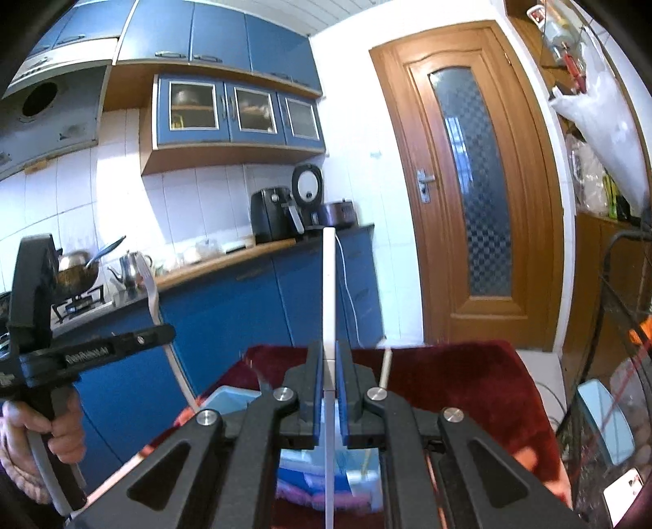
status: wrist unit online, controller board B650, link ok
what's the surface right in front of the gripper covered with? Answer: a dark red cloth
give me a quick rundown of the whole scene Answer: A wide-angle view of a home kitchen with blue cabinets along a white tiled wall, a stove with a pan on the left and a brown door with a patterned glass panel on the right. In front is a surface with a dark red cover and a light blue plastic container on it. The black gripper fills the bottom of the frame, and a person's hand is on a black handle at the left.
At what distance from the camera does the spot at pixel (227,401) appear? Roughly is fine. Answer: It's about 260 millimetres away.
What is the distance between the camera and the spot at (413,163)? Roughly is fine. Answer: Its depth is about 1196 millimetres.
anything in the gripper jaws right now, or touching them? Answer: A thin, pale upright strip is between the two black jaws, though it's not clear whether they're actually gripping it.
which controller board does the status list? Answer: B650
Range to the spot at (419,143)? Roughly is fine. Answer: It's roughly 1131 millimetres from the lens.
